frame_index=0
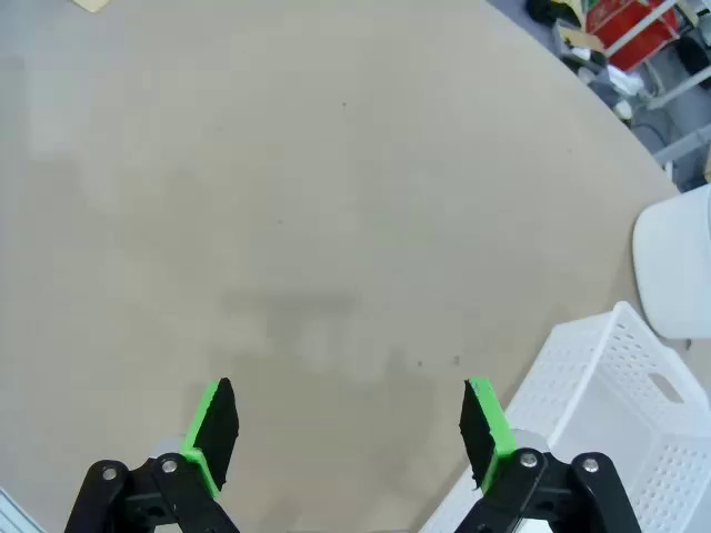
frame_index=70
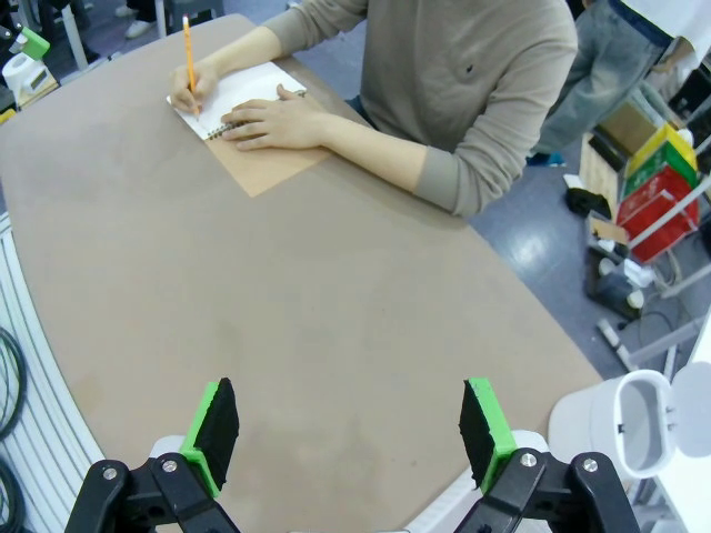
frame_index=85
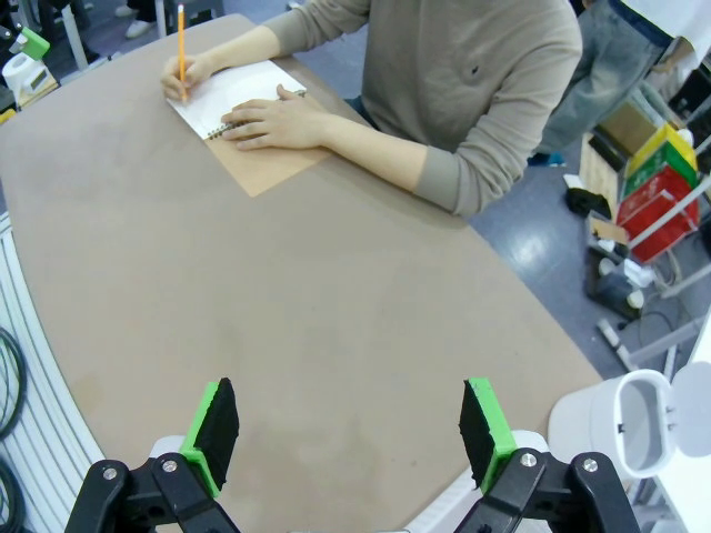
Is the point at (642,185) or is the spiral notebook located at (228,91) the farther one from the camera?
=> The point at (642,185)
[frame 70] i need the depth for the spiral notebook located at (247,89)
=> 640 mm
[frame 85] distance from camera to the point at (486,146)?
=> 552 mm
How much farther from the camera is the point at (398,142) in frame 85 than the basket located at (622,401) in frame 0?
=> 287 mm
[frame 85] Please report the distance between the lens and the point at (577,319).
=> 1688 mm
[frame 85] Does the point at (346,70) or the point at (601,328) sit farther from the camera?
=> The point at (346,70)
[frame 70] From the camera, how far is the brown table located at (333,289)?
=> 519 mm
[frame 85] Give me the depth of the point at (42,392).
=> 390 mm
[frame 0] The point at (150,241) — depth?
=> 234 mm
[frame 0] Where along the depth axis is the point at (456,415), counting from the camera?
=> 258 mm
